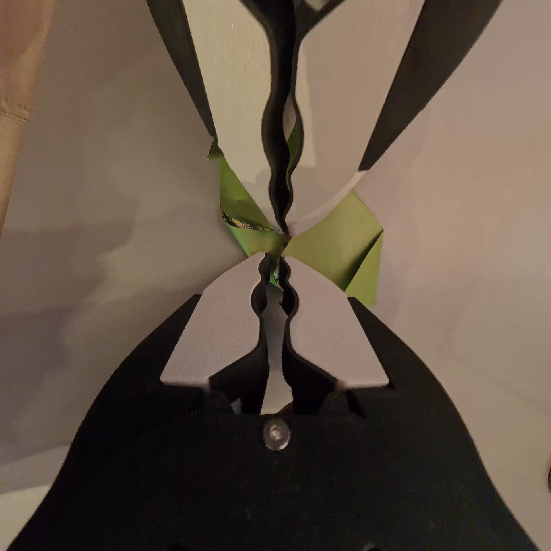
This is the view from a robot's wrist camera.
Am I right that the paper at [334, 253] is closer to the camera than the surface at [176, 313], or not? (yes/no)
no
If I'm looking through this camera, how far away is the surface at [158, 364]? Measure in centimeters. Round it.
7 cm
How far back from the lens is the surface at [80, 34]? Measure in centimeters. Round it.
13 cm
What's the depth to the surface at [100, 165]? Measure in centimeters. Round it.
13 cm
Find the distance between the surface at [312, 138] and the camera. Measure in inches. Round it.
3 in
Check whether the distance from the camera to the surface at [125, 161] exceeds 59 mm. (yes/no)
yes
